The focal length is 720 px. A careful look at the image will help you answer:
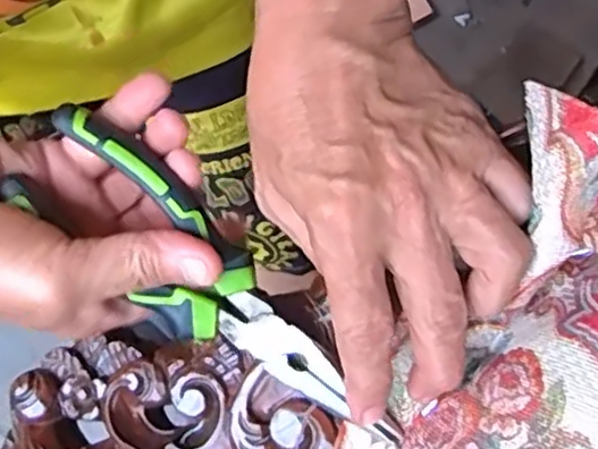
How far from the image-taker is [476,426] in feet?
0.89

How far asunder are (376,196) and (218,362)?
12.4cm

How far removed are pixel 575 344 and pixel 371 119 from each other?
4.33 inches

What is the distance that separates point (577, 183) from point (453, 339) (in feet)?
0.24

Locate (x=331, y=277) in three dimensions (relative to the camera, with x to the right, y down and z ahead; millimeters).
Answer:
(12, 19, 265)

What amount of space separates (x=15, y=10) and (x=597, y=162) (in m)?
0.23

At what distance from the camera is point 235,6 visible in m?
0.45

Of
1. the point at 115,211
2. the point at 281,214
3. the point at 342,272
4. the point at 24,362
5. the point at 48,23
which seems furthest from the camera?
the point at 24,362

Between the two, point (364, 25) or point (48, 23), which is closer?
point (364, 25)

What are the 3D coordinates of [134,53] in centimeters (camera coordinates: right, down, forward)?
(-9.9, -10.3, 43.9)

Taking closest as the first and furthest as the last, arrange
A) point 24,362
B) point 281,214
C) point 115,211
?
point 281,214 < point 115,211 < point 24,362

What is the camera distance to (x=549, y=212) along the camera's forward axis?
257mm

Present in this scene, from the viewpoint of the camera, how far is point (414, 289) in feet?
0.88

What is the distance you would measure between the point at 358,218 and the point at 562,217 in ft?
0.24

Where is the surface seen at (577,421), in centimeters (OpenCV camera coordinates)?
(9.6, 6.8, 24.7)

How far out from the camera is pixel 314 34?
271mm

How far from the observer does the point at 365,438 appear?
311mm

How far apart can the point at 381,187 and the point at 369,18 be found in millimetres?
66

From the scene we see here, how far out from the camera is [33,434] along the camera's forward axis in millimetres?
354

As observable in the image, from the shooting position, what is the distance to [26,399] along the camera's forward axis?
1.165 feet

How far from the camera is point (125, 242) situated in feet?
0.92

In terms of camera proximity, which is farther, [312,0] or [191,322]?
[191,322]
